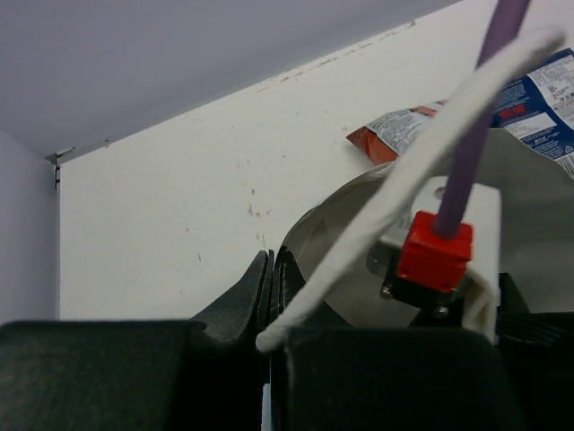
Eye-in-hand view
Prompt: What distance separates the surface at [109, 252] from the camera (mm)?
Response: 507

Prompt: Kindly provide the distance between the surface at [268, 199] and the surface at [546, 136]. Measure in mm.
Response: 344

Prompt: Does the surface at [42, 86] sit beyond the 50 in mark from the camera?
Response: no

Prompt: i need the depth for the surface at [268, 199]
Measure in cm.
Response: 48.9

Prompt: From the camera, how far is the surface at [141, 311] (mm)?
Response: 457

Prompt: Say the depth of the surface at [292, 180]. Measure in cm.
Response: 49.5

